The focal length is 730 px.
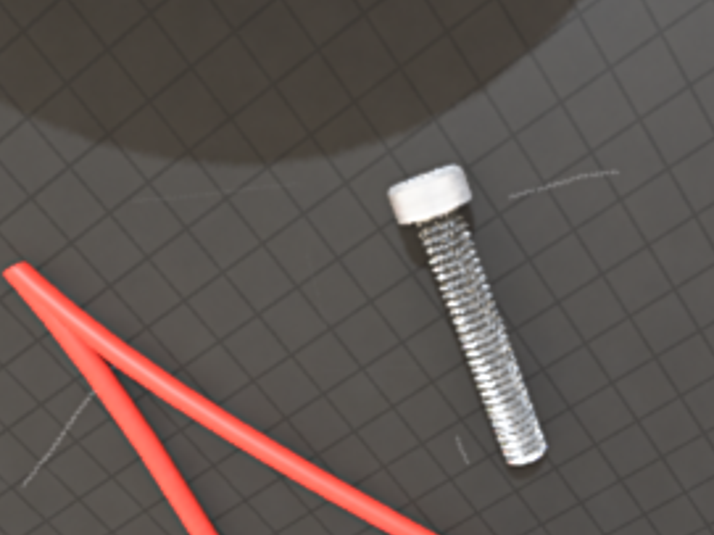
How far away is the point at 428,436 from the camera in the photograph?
136mm

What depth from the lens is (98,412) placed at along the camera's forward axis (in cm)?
15.0

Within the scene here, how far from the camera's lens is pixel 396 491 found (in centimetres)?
14.0

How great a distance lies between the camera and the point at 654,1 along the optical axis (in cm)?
11.1

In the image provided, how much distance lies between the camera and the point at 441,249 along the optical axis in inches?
4.64

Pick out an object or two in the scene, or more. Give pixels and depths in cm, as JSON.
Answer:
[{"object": "bolt", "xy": [470, 304], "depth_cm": 11.9}]

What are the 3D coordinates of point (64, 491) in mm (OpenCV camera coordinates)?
(-56, 45, 156)

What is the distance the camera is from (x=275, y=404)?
142 millimetres

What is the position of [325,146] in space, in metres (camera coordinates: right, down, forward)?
(-0.004, -0.019, 0.128)

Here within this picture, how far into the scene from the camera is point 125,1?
0.130 meters

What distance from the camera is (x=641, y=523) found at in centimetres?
13.0
